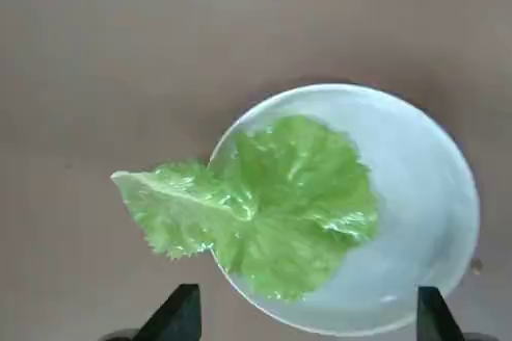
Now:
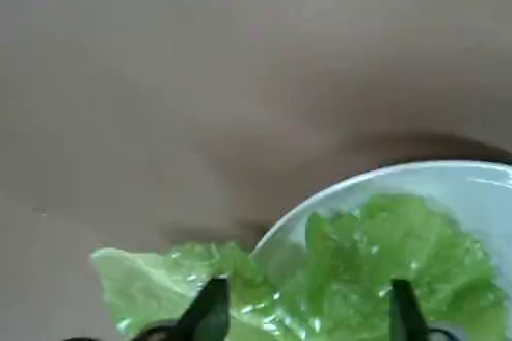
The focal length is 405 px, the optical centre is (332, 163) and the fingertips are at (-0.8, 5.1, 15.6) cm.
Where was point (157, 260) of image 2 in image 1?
[149, 176]
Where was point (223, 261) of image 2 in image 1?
[189, 171]
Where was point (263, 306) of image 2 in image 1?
[218, 192]
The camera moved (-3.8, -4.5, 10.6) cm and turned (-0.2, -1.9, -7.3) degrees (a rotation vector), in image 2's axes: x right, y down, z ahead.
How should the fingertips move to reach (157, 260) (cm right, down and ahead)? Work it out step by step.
Same point in image 1: (149, 176)
Lens distortion: small
With the camera's turn undone = (149, 176) rotated by (0.2, 1.9, 7.3) degrees = (165, 152)
Shift in y = 152 - 260 = -108 px
Pixels from centre = 152 - 163 = -11 px
Depth = (focal length * move down - pixels from centre * move ahead) / shift = (405 * (-4.5) - (-11) * 10.6) / (-108) = (-1822.5 - (-116.6)) / (-108) = -1705.9 / (-108) = 15.8 cm
Right of the camera = (x - centre x) * depth / focal length = (157 - 332) * 15.8 / 405 = -6.8 cm
Down from the camera = (y - centre y) * depth / focal length = (260 - 163) * 15.8 / 405 = 3.8 cm
Offset = (right, down, depth) - fingertips = (-6.8, 3.8, 15.8) - (-0.8, 5.1, 15.6) = (-6.0, -1.3, 0.2) cm
Between the fingers? no
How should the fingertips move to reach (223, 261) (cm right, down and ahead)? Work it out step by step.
Same point in image 1: (189, 171)
Lens distortion: small
With the camera's turn undone = (189, 171) rotated by (0.2, 1.9, 7.3) degrees = (204, 152)
Shift in y = 152 - 261 = -109 px
Pixels from centre = 152 - 163 = -11 px
Depth = (focal length * move down - pixels from centre * move ahead) / shift = (405 * (-4.5) - (-11) * 10.6) / (-109) = (-1822.5 - (-116.6)) / (-109) = -1705.9 / (-109) = 15.7 cm
Right of the camera = (x - centre x) * depth / focal length = (223 - 332) * 15.7 / 405 = -4.2 cm
Down from the camera = (y - centre y) * depth / focal length = (261 - 163) * 15.7 / 405 = 3.8 cm
Offset = (right, down, depth) - fingertips = (-4.2, 3.8, 15.7) - (-0.8, 5.1, 15.6) = (-3.4, -1.3, 0.1) cm
Between the fingers? maybe
